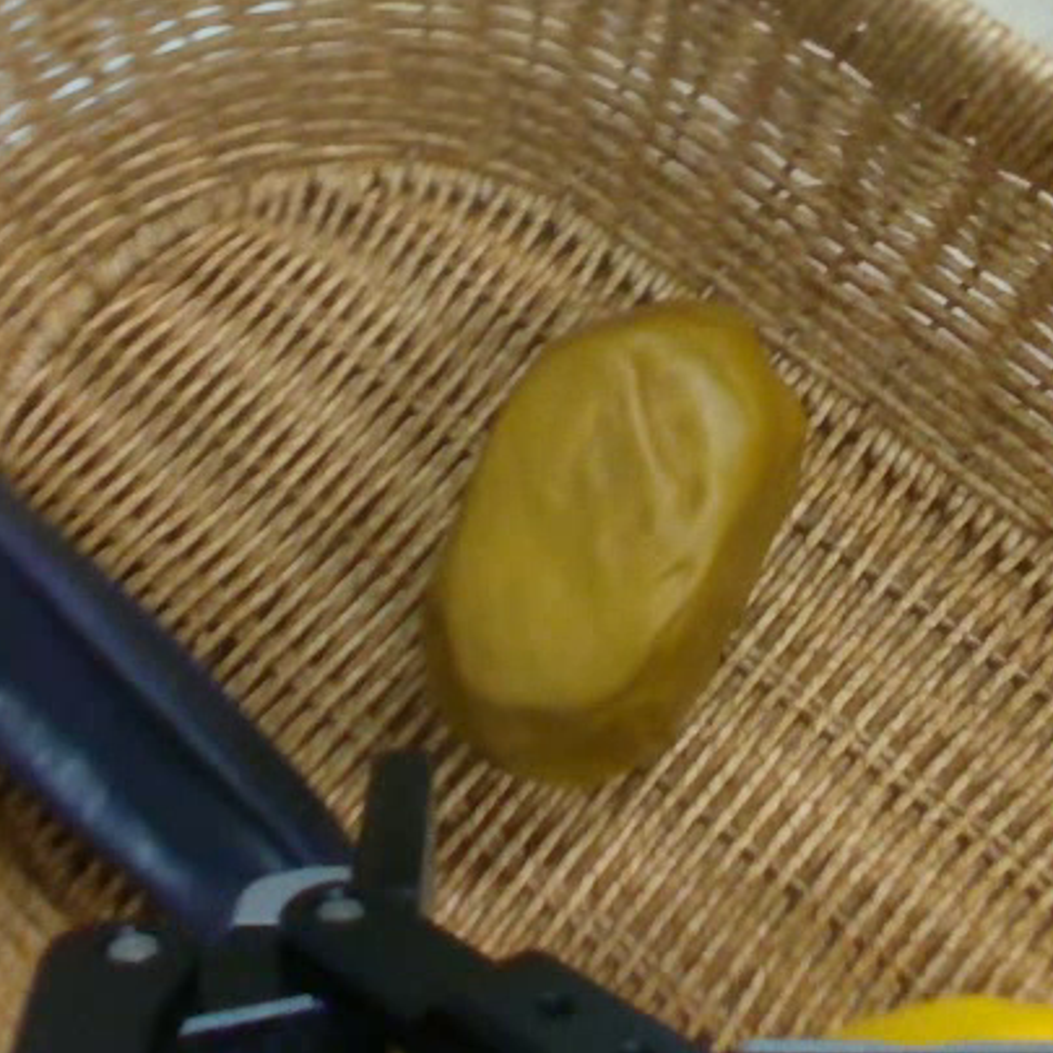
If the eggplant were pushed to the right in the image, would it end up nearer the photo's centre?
Yes.
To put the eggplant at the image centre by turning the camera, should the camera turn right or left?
Left.
